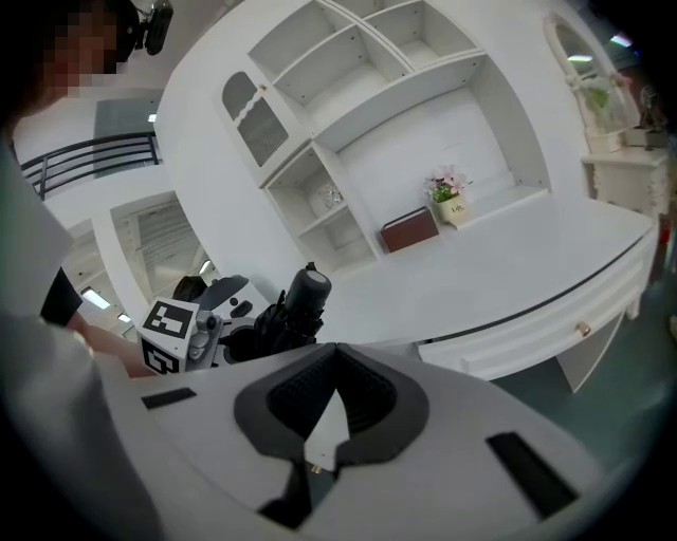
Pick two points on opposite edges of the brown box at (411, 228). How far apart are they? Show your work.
Actual span ≈ 20.1 cm
Opposite edges: (383, 240), (433, 220)
Span in pixels = √((433 − 383)² + (240 − 220)²) = 54 px
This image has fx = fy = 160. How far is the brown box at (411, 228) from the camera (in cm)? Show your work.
Depth = focal length × actual span ÷ span in pixels = 160 × 20.1 ÷ 54 = 59.6 cm
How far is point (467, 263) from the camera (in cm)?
30.4
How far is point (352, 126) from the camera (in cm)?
48.8
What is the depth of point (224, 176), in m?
0.93
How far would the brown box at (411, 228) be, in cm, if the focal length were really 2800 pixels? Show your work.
Depth = focal length × actual span ÷ span in pixels = 2800 × 20.1 ÷ 54 = 1042.2 cm
